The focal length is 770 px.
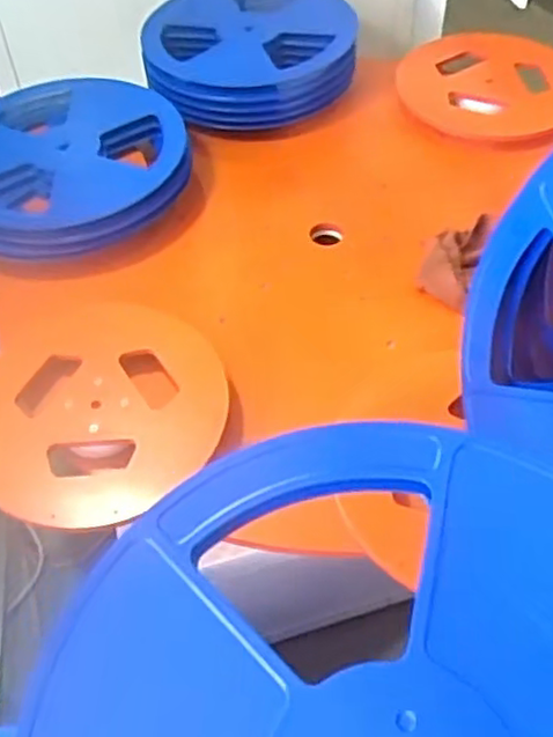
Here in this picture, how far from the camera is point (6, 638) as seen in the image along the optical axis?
118.1cm

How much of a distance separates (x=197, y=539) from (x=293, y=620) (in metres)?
0.713

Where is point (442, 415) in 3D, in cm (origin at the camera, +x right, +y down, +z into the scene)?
(17.1, 4.8, 80.9)

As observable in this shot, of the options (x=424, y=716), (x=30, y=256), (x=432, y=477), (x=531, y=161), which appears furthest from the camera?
(x=531, y=161)

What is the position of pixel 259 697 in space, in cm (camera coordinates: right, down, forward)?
(-0.8, 14.6, 35.4)

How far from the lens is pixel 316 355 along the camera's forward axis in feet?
2.973

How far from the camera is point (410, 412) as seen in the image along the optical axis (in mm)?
832

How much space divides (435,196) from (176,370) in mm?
483

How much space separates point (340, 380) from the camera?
34.18 inches

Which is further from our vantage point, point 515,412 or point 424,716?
point 515,412

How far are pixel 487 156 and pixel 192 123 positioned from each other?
433 mm

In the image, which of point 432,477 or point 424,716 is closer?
point 424,716

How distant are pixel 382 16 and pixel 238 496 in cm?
130.2

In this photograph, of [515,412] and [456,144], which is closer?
[515,412]

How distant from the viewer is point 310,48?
3.716 feet

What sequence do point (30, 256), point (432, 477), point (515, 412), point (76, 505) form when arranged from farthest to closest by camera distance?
point (30, 256)
point (76, 505)
point (515, 412)
point (432, 477)

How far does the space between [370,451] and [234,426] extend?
437mm

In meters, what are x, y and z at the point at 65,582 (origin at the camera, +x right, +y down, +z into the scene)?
(-0.333, 0.335, 1.222)

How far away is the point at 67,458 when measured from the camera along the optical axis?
793mm

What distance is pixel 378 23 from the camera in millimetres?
1455

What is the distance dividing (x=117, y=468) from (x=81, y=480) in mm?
58

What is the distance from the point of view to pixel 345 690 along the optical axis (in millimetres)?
352

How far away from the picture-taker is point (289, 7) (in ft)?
3.860
